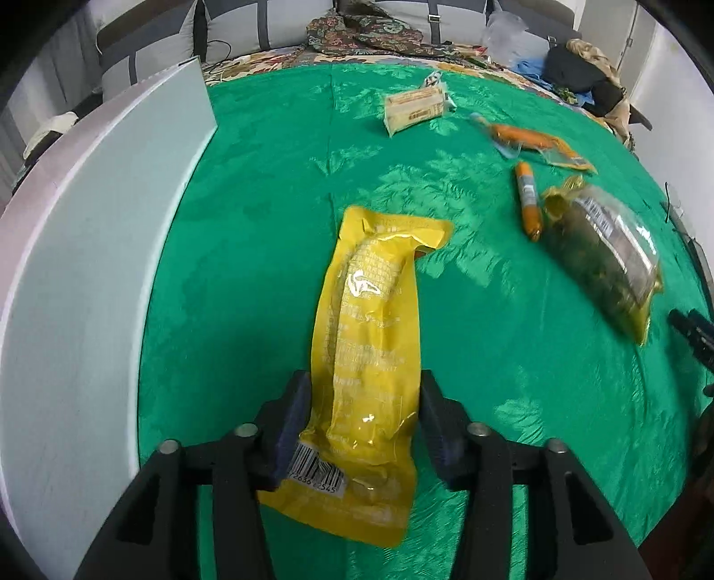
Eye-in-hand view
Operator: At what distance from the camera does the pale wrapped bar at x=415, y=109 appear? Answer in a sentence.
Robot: The range from the camera to the pale wrapped bar at x=415, y=109 is 21.5 centimetres.
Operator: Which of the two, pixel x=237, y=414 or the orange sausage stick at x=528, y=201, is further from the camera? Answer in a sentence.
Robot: As for pixel x=237, y=414 and the orange sausage stick at x=528, y=201, the farther away is the orange sausage stick at x=528, y=201.
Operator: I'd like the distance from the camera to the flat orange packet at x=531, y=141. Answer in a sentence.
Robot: The flat orange packet at x=531, y=141 is at a depth of 21.7 centimetres.
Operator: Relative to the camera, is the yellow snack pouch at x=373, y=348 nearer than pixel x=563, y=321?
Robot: yes
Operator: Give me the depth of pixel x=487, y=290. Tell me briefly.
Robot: The camera is separated from pixel x=487, y=290 by 15.4 centimetres.
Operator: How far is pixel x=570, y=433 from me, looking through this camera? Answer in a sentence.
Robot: In this image, the depth of pixel x=570, y=433 is roughly 11.5 centimetres.
